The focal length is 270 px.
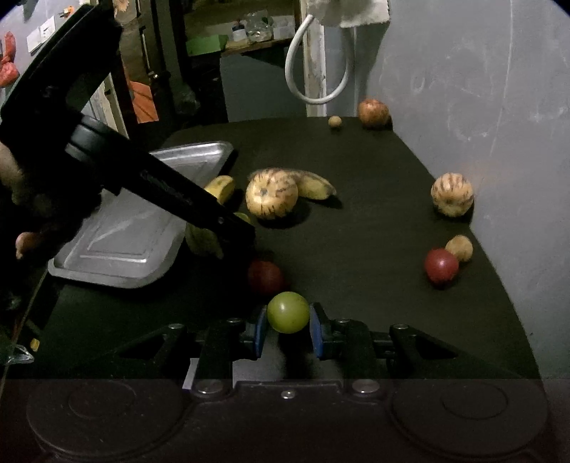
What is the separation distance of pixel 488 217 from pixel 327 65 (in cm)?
68.4

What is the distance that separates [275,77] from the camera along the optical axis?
1029mm

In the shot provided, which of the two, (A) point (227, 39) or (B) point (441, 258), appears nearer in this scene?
(B) point (441, 258)

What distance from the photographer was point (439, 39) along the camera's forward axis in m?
0.239

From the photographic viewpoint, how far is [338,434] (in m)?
0.040

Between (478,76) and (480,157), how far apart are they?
97 millimetres

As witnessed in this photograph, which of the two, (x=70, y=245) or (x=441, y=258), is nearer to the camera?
(x=441, y=258)

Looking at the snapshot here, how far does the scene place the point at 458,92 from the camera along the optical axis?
0.244m

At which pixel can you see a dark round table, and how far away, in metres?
(356, 249), 0.254 metres

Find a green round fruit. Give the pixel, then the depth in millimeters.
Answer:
(288, 311), 141 millimeters

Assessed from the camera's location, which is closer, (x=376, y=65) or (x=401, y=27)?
(x=401, y=27)

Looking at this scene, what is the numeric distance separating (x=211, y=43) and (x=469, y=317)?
6.883 feet

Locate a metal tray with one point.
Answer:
(118, 249)

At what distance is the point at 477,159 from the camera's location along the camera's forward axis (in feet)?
0.787

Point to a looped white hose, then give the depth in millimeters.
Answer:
(317,71), 697 millimeters

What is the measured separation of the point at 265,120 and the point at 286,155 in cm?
19.5

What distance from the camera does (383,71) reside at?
1.531 ft

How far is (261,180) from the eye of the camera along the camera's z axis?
0.874 feet

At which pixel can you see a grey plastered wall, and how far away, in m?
(481, 89), 0.198 m

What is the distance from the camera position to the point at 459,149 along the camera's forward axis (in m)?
0.274

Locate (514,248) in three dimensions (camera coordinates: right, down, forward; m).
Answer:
(0.222, 0.004, 0.191)

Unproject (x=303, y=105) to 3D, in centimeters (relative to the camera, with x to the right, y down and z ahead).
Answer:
(7.3, -65.1, 113.6)
